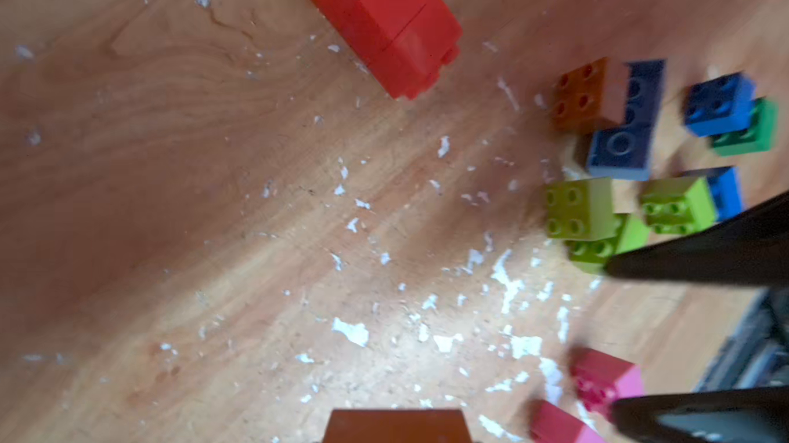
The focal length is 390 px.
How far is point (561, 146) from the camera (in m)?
0.242
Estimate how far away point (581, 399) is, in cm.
25.7
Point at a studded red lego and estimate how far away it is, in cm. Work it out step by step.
Location: (607, 378)
Endpoints: (579, 398), (628, 361)
Apparent span = sqrt((628 - 579)**2 + (398 - 361)**2) = 61 px
True span ~ 3.7 cm
Distance from the camera = focal length * true span / apparent span = 390 * 3.7 / 61 = 23.7 cm
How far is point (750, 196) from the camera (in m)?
0.333
